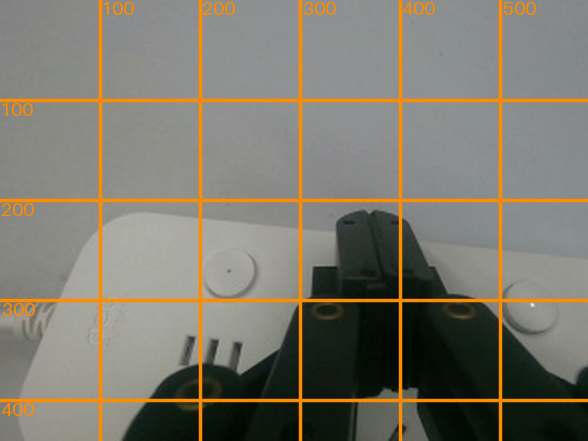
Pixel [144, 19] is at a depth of 0.213 metres.
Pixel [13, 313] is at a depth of 0.124 metres.
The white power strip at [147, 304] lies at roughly 0.112 metres from the camera.
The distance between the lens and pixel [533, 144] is 0.165 metres.
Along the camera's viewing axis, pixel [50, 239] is 0.159 metres out.
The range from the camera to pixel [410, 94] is 0.180 metres.
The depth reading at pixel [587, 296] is 0.104 metres.
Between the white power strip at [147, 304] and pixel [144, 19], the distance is 0.166 metres.
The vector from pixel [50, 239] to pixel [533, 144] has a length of 0.200 metres.
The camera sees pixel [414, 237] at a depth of 0.085 metres.
